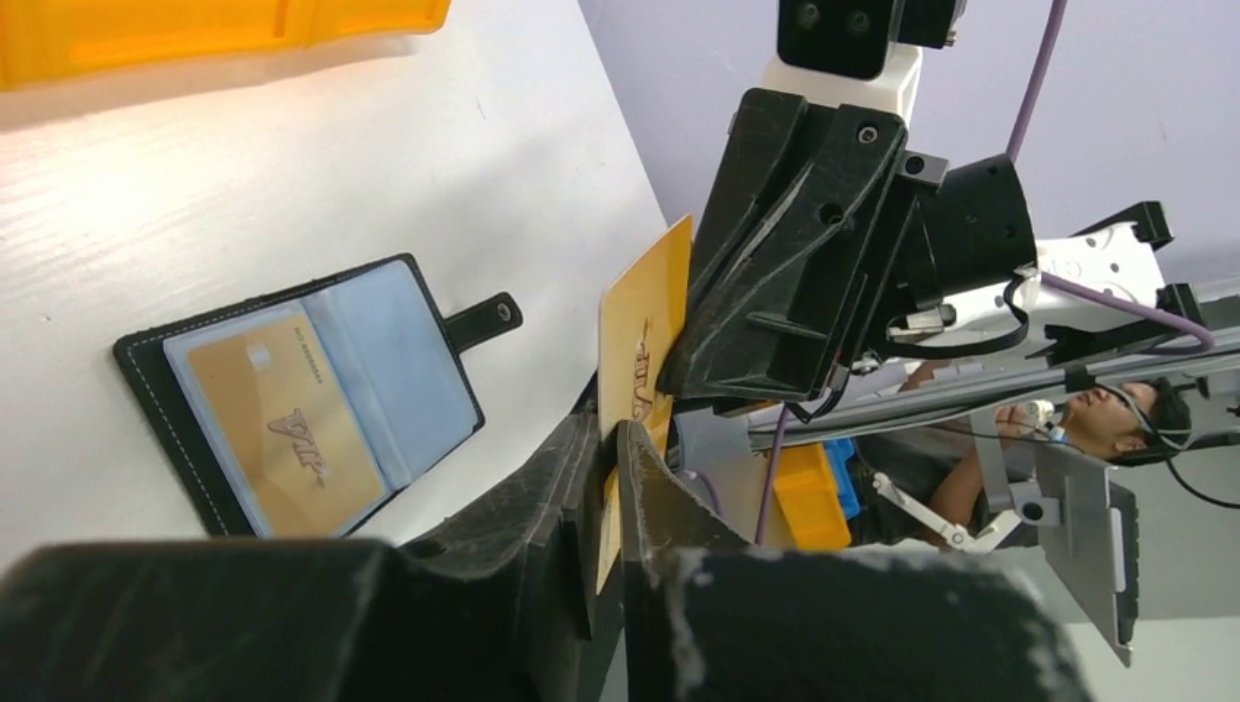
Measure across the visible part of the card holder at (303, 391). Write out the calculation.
Actual size ≈ 10.3 cm
Edge pixels: (303, 284), (371, 513)
Apparent size = √((371 − 303)² + (513 − 284)²) = 239 px
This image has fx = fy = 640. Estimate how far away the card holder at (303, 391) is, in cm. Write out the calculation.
Depth = focal length × actual size ÷ apparent size = 640 × 10.3 ÷ 239 = 27.6 cm
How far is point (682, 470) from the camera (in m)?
0.61
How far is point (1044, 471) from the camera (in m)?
0.83
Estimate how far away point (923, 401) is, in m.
0.80
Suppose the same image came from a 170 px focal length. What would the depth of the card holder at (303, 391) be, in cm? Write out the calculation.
Depth = focal length × actual size ÷ apparent size = 170 × 10.3 ÷ 239 = 7.3 cm
